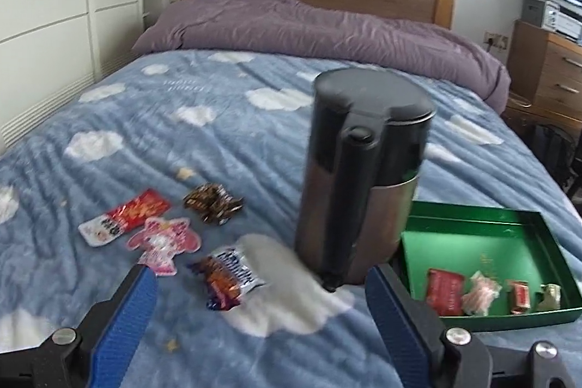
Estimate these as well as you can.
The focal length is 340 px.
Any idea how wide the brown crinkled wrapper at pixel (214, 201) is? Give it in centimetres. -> 6.7 centimetres.
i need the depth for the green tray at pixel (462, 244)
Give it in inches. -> 17.4 inches.
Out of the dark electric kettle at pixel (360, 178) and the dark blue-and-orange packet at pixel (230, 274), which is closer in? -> The dark electric kettle.
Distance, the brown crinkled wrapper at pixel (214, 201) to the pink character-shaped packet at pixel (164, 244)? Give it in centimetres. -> 9.0 centimetres.
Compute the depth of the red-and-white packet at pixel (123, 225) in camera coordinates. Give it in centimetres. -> 46.2 centimetres.
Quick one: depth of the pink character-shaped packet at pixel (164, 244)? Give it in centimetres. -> 42.7 centimetres.
